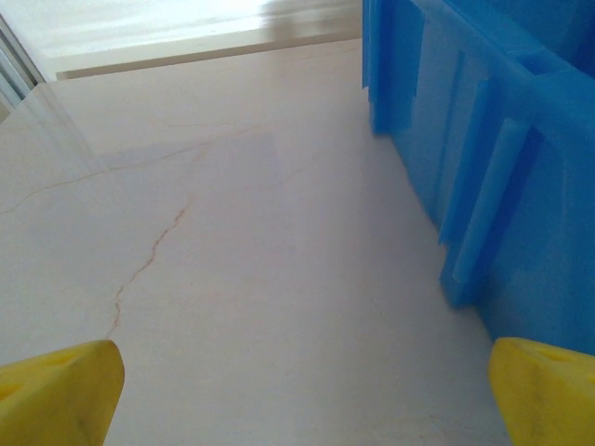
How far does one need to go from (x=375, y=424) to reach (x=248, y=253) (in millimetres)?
105

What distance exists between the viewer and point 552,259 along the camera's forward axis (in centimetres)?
9.5

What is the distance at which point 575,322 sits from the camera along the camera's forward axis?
8.8 centimetres

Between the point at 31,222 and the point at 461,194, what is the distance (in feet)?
0.867

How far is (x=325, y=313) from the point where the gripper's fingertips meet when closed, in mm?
82

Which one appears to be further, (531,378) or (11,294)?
(11,294)

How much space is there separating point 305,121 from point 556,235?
0.219 m

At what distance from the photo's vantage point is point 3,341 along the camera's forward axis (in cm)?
18.5

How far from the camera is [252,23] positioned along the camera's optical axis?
39.0cm

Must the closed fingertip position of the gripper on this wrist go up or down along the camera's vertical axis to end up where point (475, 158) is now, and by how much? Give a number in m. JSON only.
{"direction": "up", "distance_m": 0.056}

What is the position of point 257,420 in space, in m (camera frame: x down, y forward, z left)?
(0.080, 0.146, 0.016)

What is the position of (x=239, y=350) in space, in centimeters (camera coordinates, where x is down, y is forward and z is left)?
(5.9, 16.7, 2.7)

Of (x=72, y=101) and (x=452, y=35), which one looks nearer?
(x=452, y=35)

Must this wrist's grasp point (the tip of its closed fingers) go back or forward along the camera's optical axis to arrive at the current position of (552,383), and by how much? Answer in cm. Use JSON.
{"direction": "back", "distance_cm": 2.3}

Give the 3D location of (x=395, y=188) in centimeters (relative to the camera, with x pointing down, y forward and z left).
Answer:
(-2.1, 22.4, -6.0)

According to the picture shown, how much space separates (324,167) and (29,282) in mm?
191

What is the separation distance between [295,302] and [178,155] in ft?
0.519

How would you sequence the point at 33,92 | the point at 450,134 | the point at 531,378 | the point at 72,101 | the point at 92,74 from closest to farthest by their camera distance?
1. the point at 531,378
2. the point at 450,134
3. the point at 72,101
4. the point at 33,92
5. the point at 92,74

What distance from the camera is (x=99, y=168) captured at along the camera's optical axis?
27.6 centimetres

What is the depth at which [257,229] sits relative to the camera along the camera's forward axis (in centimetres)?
21.5

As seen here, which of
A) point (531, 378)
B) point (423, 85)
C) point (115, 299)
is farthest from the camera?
point (115, 299)

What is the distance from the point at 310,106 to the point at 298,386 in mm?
220

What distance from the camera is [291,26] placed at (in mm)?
394

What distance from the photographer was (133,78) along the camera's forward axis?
376mm

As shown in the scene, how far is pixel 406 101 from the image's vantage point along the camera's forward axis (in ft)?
0.671

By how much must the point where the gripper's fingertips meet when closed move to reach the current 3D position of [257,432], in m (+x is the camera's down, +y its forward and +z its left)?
(0.048, 0.050, 0.018)

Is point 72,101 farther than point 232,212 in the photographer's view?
Yes
